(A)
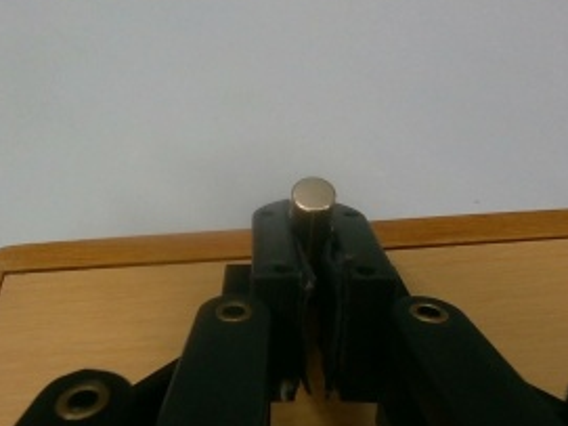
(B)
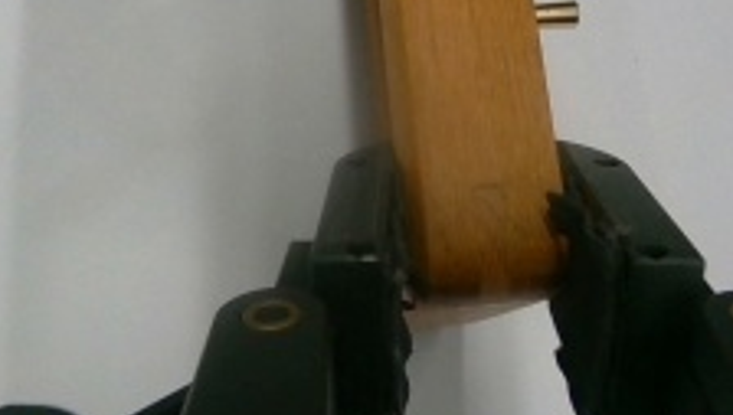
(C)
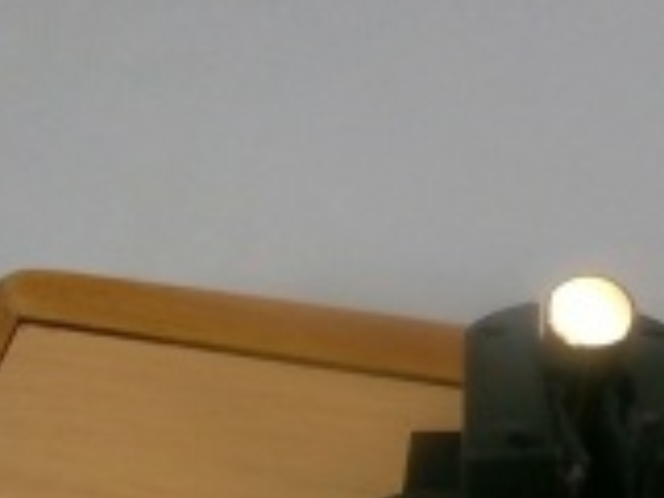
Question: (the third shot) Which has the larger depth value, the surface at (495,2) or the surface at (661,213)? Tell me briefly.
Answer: The surface at (495,2), it's more distant.

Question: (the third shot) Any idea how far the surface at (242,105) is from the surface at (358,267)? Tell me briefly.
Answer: Approximately 6.8 centimetres.

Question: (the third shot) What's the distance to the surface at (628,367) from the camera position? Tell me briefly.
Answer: That's 8.3 centimetres.

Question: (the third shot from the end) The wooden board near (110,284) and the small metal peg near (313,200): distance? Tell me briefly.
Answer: About 4.8 centimetres, straight-line.

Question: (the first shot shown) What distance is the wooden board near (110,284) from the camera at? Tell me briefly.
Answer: Somewhere near 9.6 centimetres.

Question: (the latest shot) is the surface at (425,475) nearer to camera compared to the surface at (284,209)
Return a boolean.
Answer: True

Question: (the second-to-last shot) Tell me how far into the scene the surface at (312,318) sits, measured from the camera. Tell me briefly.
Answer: It's about 7.2 centimetres away.

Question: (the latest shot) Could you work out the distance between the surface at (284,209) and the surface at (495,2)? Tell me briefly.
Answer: About 9.5 centimetres apart.

